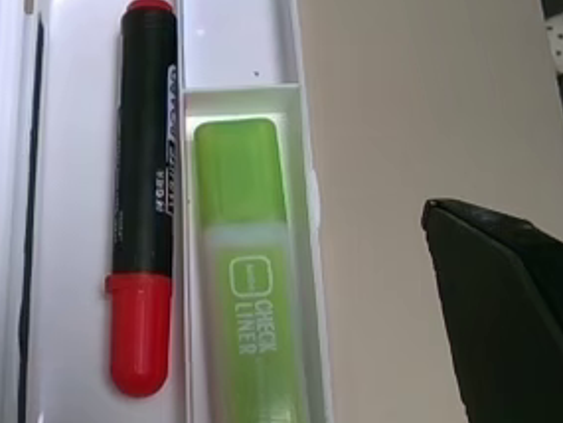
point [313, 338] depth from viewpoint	0.223 meters
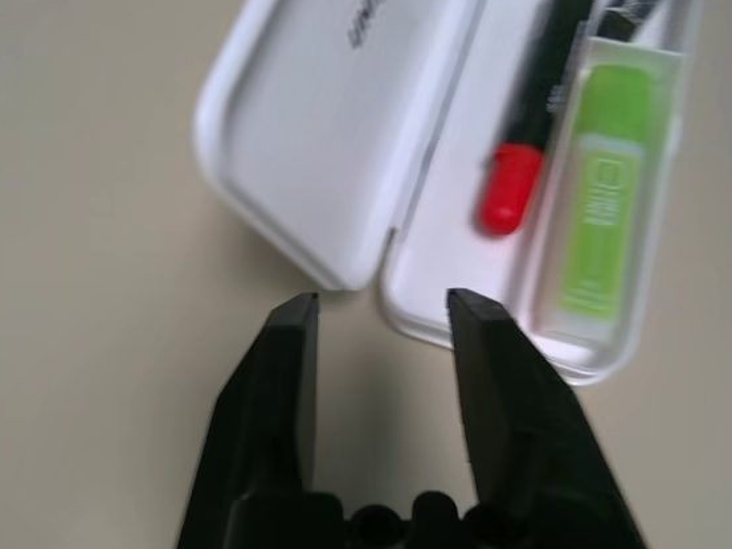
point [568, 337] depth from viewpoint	0.192 meters
